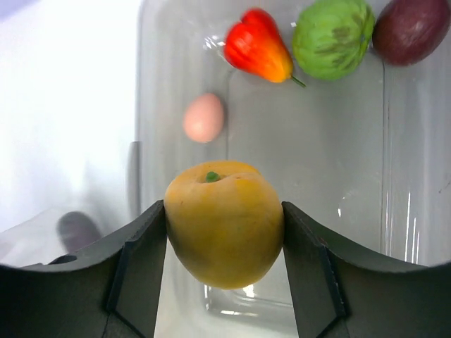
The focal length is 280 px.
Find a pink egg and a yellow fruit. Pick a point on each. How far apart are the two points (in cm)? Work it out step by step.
Pink egg: pixel (205, 117), depth ≈ 30.6 cm
Yellow fruit: pixel (224, 222), depth ≈ 11.2 cm
Difference across the image ≈ 8.4 cm
Depth difference = 30.6 - 11.2 = 19.4 cm
Straight-line distance = √(difference across the image² + depth difference²) = √(8.4² + 19.4²) = 21.1 cm
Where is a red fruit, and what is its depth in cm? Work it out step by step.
Location: (257, 47)
Edge pixels: (241, 21), (269, 81)
Size in the image = √((269 - 241)² + (81 - 21)²) = 66 px
Actual size ≈ 6.6 cm
Depth = focal length · actual size / size in the image = 280 · 6.6 / 66 = 28.0 cm
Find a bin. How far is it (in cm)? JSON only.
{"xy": [317, 162], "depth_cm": 30.8}
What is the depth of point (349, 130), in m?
0.295
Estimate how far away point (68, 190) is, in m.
0.437
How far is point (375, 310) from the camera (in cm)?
5.7
